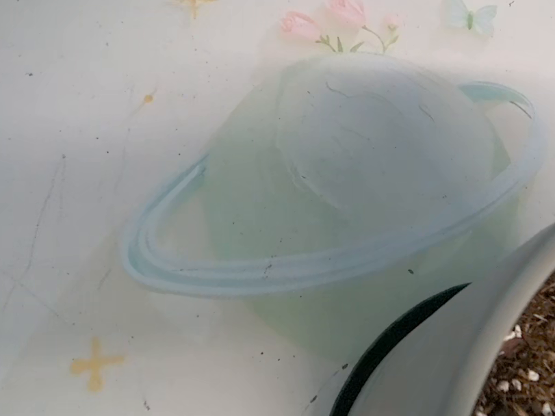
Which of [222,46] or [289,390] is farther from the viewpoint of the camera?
[222,46]

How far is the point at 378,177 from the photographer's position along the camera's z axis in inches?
11.03

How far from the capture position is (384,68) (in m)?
0.308

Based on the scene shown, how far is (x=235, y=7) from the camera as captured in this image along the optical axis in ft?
1.071

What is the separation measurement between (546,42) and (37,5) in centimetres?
34.1

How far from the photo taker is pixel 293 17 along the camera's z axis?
32.4 cm

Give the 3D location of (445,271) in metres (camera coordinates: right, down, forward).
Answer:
(0.100, 0.036, 0.258)

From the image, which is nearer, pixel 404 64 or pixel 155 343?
pixel 155 343

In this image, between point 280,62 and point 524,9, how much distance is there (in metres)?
0.195

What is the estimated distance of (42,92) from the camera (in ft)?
1.001

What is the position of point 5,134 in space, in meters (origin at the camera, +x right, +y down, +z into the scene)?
(-0.140, -0.037, 0.296)

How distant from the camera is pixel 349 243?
26.6 centimetres

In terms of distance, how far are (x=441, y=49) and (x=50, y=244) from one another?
262mm

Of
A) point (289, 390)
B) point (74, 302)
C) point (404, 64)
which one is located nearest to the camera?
point (289, 390)

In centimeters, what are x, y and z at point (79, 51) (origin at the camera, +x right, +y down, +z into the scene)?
(-11.1, -8.6, 31.5)

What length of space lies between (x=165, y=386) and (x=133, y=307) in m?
0.042

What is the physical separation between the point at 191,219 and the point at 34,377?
3.87 inches

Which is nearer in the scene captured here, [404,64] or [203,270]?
[203,270]

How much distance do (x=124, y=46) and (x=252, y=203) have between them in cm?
12.3

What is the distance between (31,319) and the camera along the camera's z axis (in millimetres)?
261

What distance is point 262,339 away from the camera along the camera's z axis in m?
0.251

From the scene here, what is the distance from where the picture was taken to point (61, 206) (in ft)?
0.921

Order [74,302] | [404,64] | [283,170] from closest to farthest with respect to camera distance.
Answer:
[74,302], [283,170], [404,64]
